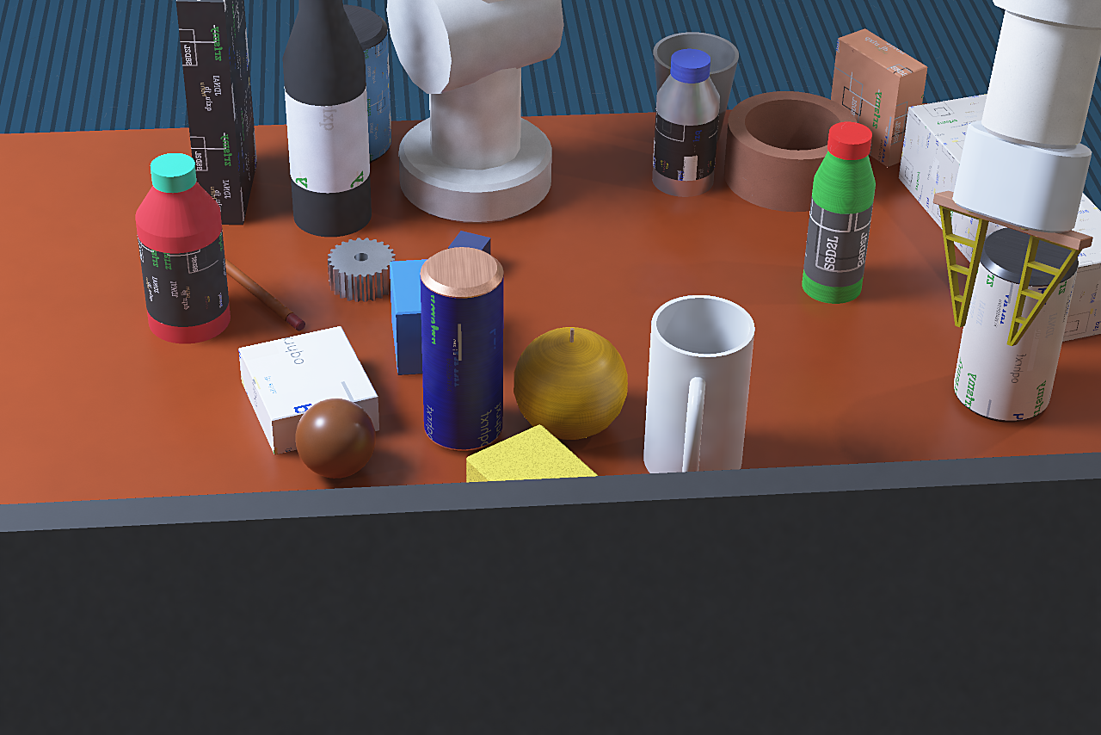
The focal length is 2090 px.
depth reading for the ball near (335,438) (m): 1.3
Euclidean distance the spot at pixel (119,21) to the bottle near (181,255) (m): 2.4
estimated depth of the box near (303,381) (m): 1.4
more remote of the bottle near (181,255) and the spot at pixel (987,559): bottle near (181,255)
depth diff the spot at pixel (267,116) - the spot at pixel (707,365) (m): 2.1
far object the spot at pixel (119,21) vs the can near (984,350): spot at pixel (119,21)
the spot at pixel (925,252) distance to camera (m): 1.6
